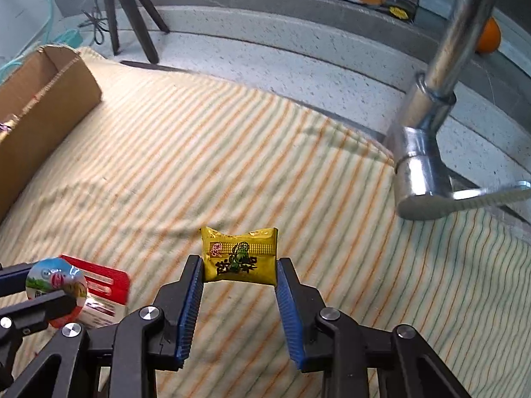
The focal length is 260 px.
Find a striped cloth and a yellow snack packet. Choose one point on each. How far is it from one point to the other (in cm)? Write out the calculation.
Striped cloth: at (174, 154), depth ≈ 20.7 cm
Yellow snack packet: at (245, 257), depth ≈ 11.6 cm
Gap in the image plane ≈ 8.3 cm
Depth gap = 20.7 - 11.6 = 9.1 cm
Straight-line distance = √(gap in the image plane² + depth gap²) = √(8.3² + 9.1²) = 12.3 cm
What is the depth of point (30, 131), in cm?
19.0
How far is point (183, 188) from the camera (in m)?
0.190
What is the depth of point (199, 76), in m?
0.267
